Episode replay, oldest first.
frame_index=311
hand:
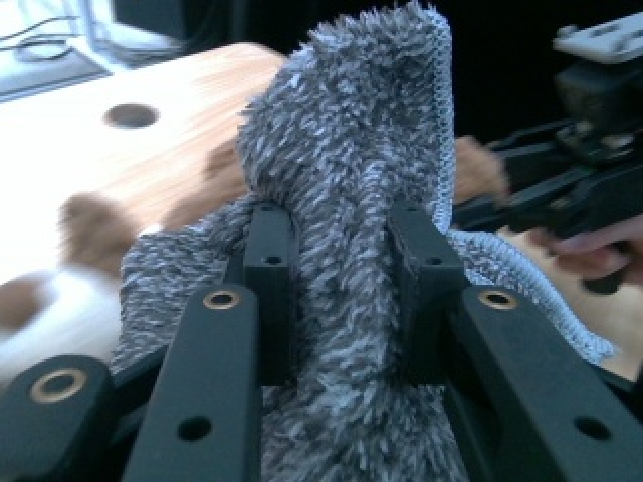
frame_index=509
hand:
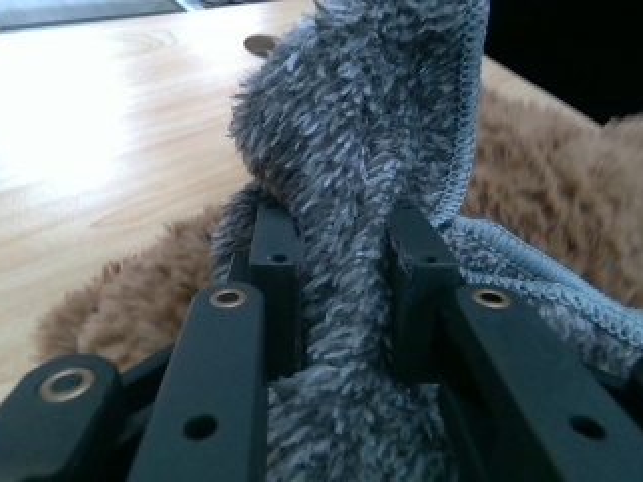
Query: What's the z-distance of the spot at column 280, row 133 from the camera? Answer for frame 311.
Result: 10.3cm
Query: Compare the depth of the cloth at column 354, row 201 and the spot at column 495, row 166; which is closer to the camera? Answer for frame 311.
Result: the cloth at column 354, row 201
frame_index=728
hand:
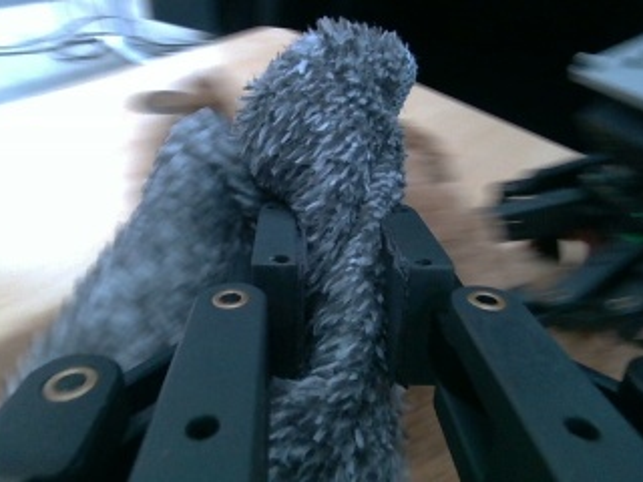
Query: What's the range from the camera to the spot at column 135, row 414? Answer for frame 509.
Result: 6.4cm
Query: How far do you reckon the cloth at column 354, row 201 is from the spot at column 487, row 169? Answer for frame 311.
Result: 16.6cm
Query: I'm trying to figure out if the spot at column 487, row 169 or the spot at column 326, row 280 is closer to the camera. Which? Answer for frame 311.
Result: the spot at column 326, row 280
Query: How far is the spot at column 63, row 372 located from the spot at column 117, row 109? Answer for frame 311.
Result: 43.4cm
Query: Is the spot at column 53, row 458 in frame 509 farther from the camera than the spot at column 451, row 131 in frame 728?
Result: no
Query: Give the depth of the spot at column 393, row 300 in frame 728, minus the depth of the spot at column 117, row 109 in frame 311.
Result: -34.1cm
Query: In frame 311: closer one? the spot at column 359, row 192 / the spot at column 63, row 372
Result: the spot at column 63, row 372
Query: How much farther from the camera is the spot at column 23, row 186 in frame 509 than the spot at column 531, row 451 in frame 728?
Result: 19.1cm
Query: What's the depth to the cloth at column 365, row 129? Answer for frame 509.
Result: 10.1cm
